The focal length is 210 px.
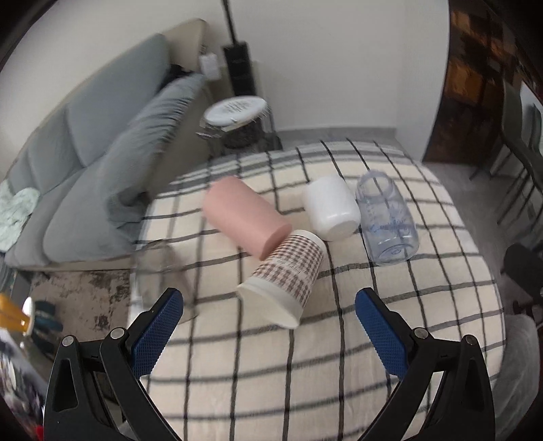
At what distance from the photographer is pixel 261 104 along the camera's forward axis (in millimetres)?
503

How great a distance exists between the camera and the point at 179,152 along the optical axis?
0.492m

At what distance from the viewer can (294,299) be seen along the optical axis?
0.182 m

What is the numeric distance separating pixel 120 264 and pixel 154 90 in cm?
73.8

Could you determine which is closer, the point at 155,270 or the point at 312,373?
the point at 312,373

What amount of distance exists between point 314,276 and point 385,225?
0.334 ft

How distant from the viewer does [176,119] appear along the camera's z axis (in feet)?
1.502

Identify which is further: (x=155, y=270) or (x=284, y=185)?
(x=284, y=185)

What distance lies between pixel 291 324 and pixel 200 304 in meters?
0.122

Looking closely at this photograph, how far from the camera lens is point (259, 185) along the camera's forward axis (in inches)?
14.06

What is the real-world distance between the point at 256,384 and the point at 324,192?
241 millimetres

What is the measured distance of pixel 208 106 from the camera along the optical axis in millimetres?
797

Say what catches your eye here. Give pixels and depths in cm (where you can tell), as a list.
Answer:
- table (339, 339): 20.1 cm
- paper cup (288, 271): 19.4 cm
- clear plastic bottle-shaped cup (387, 220)
- squat white cup (333, 208): 23.6 cm
- smoky clear tumbler (160, 275)
- smooth pink cylinder cup (246, 217): 24.2 cm

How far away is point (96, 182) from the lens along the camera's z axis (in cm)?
33.1

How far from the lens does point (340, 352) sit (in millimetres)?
192

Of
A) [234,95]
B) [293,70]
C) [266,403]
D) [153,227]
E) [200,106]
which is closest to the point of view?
[266,403]

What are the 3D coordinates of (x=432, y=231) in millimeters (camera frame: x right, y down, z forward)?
(263, 1, 255)

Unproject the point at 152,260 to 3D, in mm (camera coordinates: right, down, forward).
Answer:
(-143, 36, 229)
